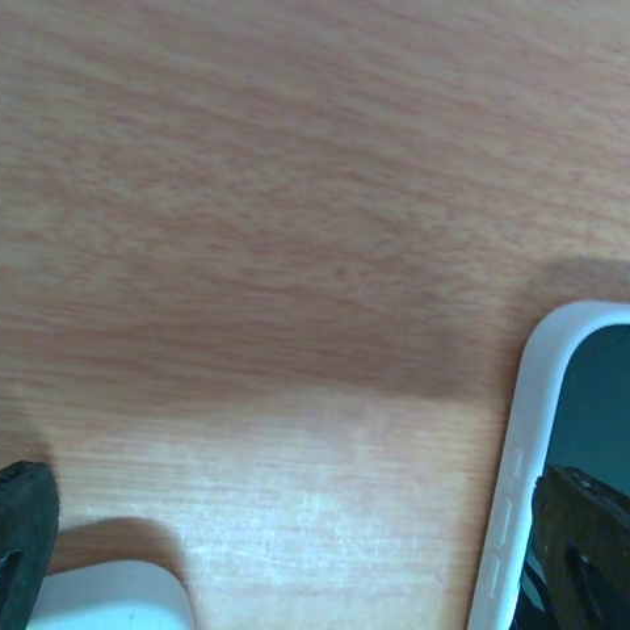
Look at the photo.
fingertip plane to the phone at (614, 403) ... 2.1 centimeters
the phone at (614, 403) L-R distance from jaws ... right: 7.0 centimeters
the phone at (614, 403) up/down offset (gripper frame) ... up: 0.5 centimeters
